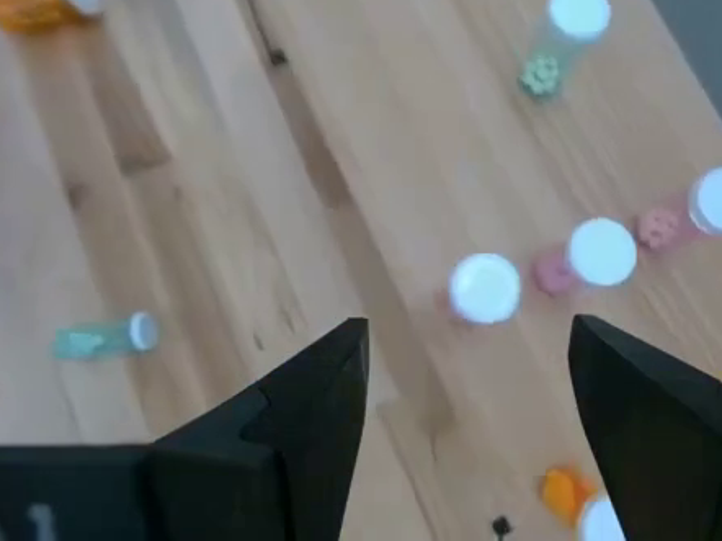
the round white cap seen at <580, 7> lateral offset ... right by 0.055 m
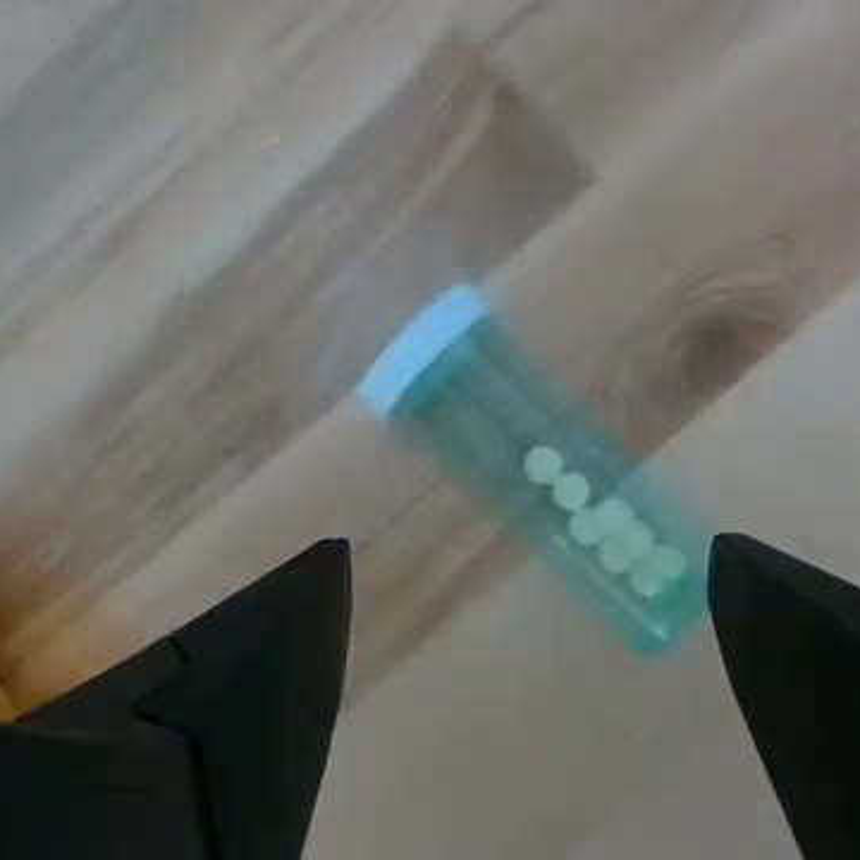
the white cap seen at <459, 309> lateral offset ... left by 0.010 m
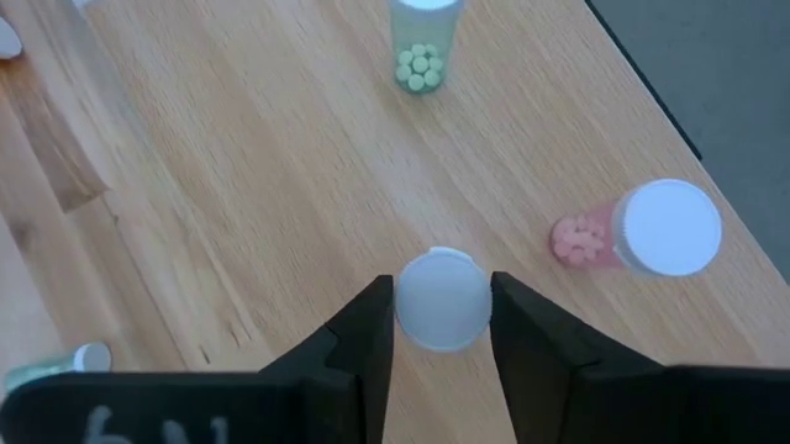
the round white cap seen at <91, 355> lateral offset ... left by 0.237 m
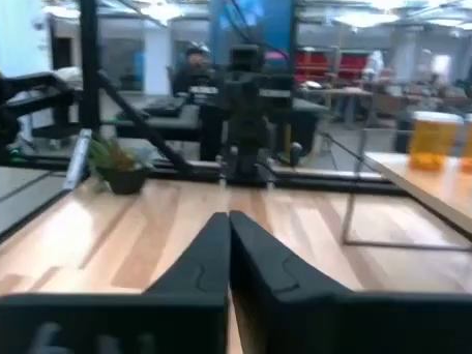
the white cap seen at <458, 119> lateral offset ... right by 0.318 m
